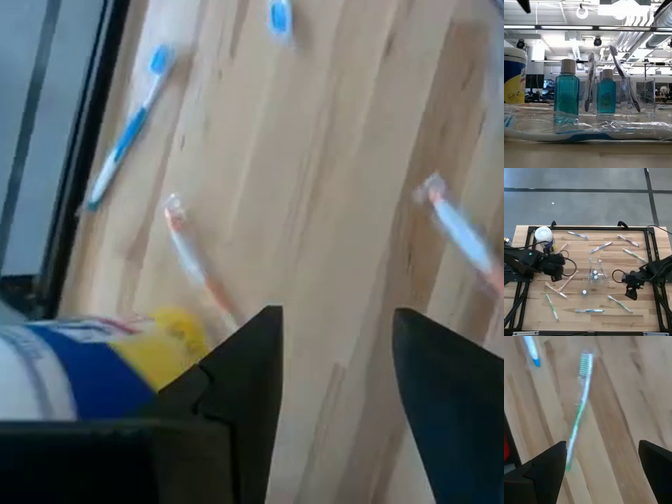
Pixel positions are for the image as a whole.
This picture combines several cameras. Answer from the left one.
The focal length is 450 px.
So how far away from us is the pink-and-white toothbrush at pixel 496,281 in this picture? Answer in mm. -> 308
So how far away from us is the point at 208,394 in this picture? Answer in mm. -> 66
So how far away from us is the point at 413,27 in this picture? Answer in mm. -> 345
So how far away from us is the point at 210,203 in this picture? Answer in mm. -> 424
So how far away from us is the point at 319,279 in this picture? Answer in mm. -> 374
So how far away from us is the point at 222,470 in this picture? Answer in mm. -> 56
